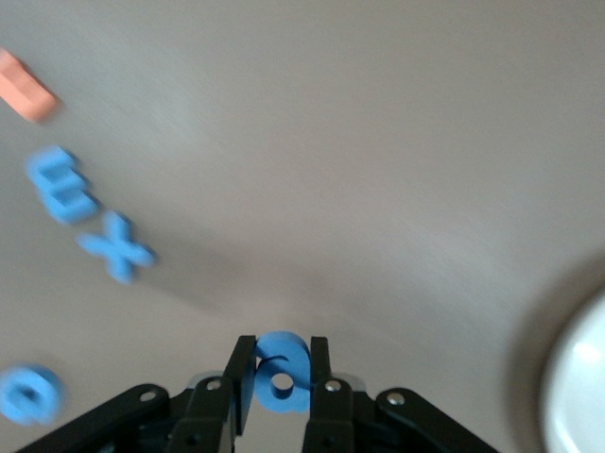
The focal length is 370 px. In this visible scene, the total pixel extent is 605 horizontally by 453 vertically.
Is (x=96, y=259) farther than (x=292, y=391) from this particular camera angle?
Yes

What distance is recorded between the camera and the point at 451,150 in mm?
233

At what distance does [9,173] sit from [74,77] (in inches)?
2.60

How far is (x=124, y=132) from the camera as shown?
0.212m

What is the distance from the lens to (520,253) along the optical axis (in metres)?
0.245

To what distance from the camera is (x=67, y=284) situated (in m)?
0.217

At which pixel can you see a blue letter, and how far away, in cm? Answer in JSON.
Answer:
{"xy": [282, 372], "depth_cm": 14.9}

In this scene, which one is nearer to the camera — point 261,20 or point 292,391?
point 292,391

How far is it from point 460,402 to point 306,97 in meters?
0.229

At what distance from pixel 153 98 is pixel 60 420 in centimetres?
20.6

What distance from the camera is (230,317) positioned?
22.9 cm

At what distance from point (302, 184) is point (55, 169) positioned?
0.140 metres

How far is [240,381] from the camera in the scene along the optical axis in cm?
12.6

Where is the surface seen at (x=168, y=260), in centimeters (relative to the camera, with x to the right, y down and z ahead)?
(-8.3, 1.8, 22.2)

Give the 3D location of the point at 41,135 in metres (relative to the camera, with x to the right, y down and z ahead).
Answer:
(-0.151, -0.054, 0.207)

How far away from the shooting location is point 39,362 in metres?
0.221

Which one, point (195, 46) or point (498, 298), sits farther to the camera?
point (498, 298)

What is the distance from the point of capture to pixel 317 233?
229 millimetres
